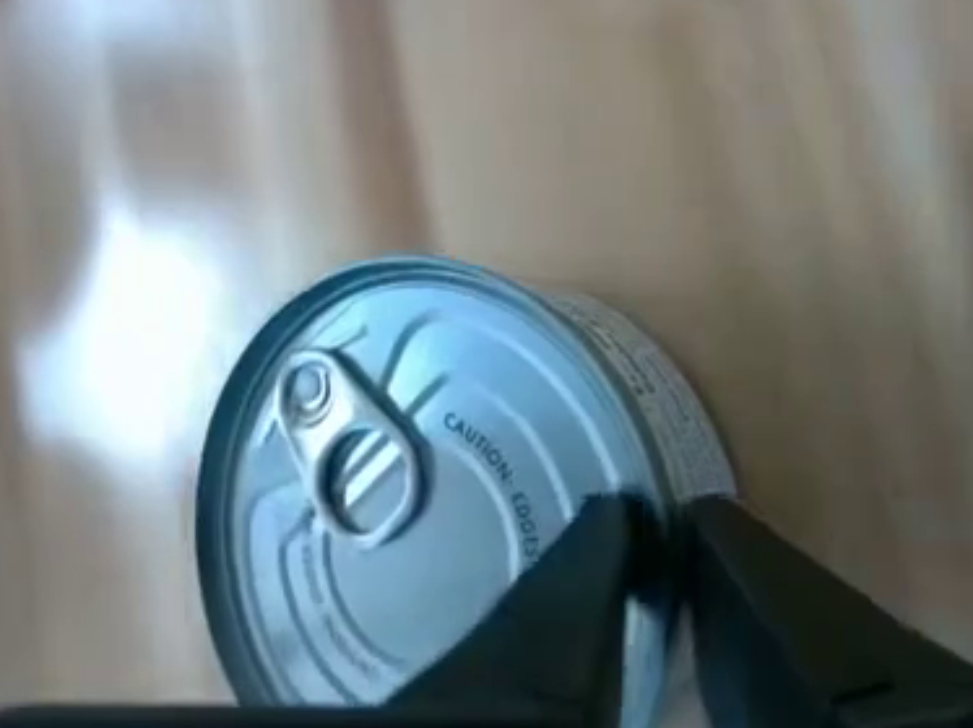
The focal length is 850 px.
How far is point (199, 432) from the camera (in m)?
0.180
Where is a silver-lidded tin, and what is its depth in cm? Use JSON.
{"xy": [451, 399], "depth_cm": 11.3}
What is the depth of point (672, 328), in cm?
12.9
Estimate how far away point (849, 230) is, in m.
0.116
